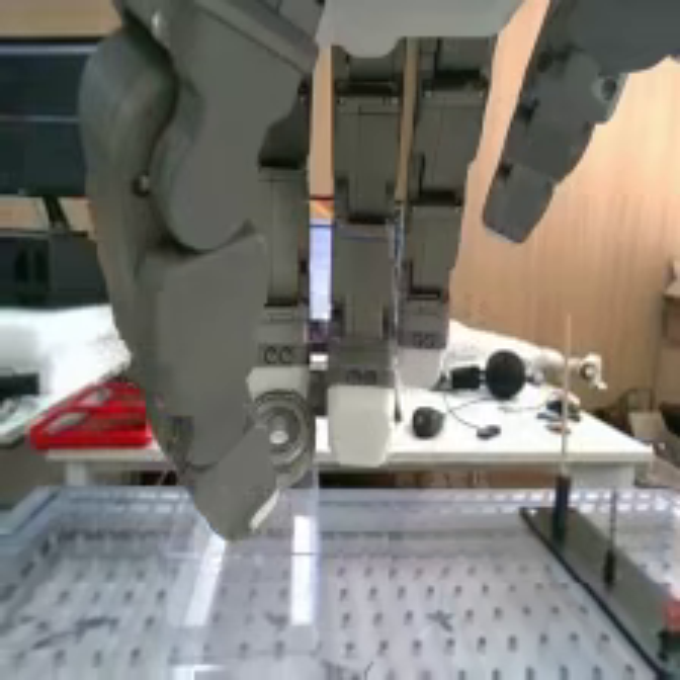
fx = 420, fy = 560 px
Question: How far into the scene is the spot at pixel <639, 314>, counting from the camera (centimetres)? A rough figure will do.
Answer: About 297 cm

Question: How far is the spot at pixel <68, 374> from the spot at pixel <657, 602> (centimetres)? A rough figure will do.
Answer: About 114 cm

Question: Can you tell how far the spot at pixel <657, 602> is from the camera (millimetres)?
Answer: About 341 mm

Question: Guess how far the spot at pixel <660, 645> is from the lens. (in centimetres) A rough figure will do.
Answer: About 30 cm

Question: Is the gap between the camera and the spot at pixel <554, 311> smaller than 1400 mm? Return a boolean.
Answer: False

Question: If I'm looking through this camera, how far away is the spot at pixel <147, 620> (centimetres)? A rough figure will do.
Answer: About 30 cm

